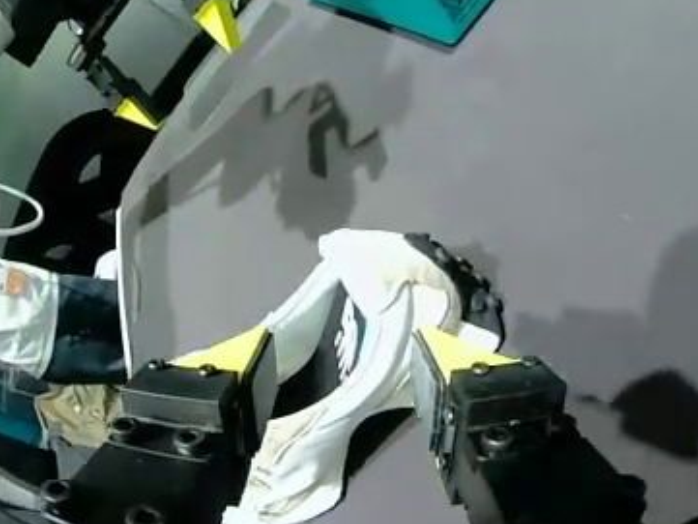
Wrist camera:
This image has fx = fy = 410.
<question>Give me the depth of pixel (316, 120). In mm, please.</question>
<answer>Maybe 442 millimetres.</answer>
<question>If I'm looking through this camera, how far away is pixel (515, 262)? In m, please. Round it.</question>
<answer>Its depth is about 0.25 metres.</answer>
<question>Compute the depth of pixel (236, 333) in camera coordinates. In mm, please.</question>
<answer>Roughly 419 millimetres.</answer>
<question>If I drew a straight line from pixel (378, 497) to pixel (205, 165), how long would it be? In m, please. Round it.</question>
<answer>Somewhere around 0.53 metres.</answer>
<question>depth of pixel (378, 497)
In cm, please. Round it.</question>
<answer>26 centimetres from the camera.</answer>
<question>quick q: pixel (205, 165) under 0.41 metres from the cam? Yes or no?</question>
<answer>No.</answer>
